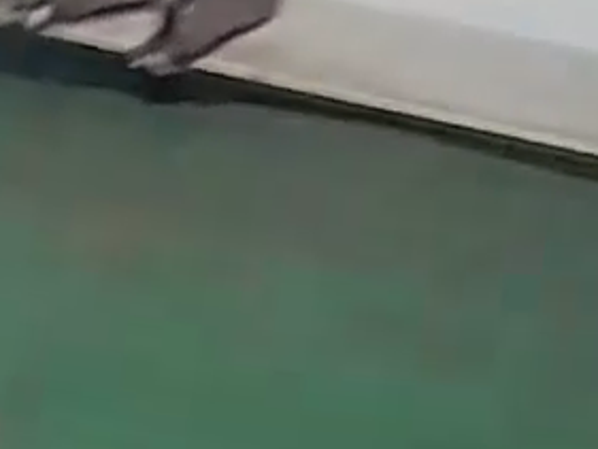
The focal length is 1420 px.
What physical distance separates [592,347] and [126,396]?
0.28 meters

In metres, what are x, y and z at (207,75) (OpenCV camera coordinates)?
(-0.074, -0.120, 1.143)

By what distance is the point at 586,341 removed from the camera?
86.2cm

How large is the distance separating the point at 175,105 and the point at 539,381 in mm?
420

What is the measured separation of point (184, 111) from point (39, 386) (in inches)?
13.62

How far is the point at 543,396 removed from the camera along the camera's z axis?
82.5 centimetres

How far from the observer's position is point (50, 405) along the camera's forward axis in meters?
0.81

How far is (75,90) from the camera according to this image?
1140 millimetres

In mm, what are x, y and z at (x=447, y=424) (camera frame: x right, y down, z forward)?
(83, 112, 812)

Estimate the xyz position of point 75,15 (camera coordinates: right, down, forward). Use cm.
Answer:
(-19.4, -18.1, 122.4)

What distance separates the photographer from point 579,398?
2.735 feet

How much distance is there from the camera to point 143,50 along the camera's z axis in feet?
3.72

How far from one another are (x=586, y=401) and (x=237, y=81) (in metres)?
0.43

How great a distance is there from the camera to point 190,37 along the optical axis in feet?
3.72

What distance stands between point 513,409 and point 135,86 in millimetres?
463

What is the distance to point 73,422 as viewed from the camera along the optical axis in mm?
804

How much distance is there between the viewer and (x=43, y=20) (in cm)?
116.2
